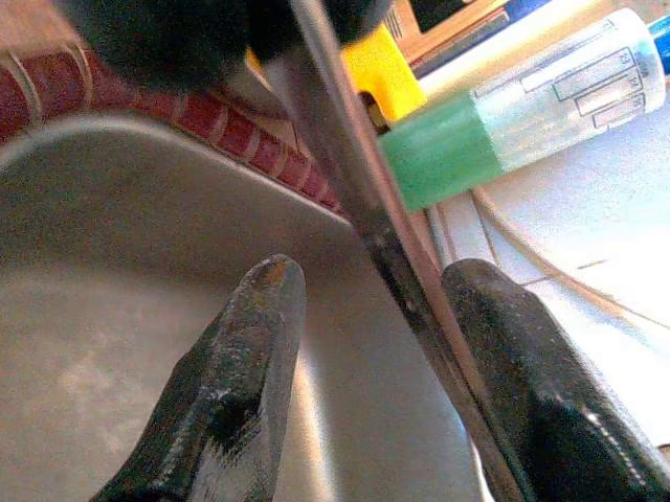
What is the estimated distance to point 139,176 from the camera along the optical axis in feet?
0.554

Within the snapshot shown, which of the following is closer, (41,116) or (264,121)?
(41,116)

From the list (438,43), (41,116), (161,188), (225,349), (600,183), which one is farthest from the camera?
(600,183)

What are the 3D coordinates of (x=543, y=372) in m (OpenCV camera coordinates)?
(0.030, 0.018, 0.059)

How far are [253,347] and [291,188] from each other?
0.162 meters

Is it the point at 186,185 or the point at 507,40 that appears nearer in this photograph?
the point at 186,185

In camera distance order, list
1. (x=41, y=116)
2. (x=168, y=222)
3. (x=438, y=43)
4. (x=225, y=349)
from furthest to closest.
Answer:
(x=438, y=43) → (x=168, y=222) → (x=41, y=116) → (x=225, y=349)

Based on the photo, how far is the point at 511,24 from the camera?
265mm

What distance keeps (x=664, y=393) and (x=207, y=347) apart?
39.1cm

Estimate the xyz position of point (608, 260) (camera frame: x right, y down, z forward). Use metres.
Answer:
(0.236, 0.013, 0.363)

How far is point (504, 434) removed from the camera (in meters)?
0.066

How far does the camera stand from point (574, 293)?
1.211 ft

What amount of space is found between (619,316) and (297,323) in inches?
14.23

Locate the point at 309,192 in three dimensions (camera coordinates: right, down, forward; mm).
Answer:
(-14, -29, 230)

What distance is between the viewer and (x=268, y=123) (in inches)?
7.53

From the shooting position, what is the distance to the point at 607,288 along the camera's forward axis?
0.359 m

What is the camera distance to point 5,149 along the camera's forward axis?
10.8 cm

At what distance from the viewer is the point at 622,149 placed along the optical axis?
378 mm

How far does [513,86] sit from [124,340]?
281 mm

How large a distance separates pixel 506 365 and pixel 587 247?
0.368m

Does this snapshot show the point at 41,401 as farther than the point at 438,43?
No

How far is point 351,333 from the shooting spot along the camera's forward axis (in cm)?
35.9

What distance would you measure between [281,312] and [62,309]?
0.691 feet
